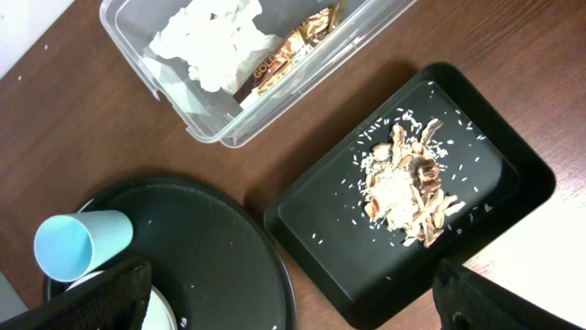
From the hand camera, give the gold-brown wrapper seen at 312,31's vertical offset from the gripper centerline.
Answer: Move 6.8 cm up.
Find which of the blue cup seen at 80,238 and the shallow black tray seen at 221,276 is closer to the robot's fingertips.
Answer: The shallow black tray is the closer one.
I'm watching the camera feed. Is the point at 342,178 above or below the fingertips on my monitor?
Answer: In the image, the point at 342,178 is above the fingertips.
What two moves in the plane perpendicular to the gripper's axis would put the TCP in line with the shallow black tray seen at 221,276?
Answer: It's 9.4 cm left and 23.0 cm down.
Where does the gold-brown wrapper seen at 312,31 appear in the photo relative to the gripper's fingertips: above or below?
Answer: In the photo, the gold-brown wrapper seen at 312,31 is above the gripper's fingertips.
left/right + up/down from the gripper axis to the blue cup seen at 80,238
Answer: It's 26.6 cm left and 16.8 cm down.
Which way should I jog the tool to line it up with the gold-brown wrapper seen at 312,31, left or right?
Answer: Should be right.
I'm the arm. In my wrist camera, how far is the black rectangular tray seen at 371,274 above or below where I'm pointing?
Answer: Move 20.7 cm down.
